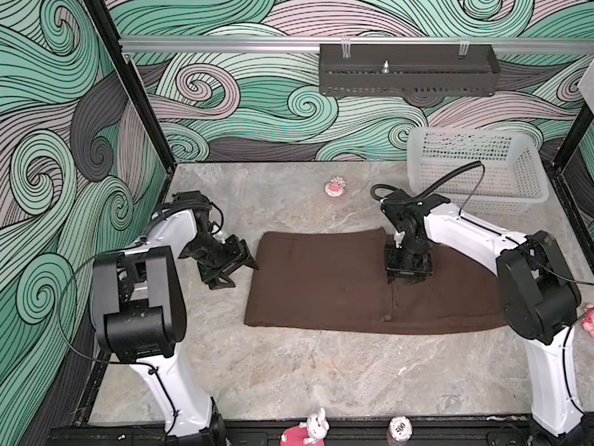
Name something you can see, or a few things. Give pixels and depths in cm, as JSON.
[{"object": "pink card with bunny figure", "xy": [306, 438], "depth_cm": 72.1}, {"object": "small pink white cupcake toy", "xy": [336, 187], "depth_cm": 114.7}]
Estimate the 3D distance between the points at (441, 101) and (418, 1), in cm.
29.7
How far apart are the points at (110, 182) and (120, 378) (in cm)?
44.4
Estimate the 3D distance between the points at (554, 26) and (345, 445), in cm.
101.9
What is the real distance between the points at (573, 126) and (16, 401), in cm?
142.3
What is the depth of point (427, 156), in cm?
125.2
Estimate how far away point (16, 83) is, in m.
0.706
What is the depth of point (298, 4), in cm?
93.5
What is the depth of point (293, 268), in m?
1.005
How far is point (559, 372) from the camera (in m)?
0.594
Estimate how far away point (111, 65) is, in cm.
99.6
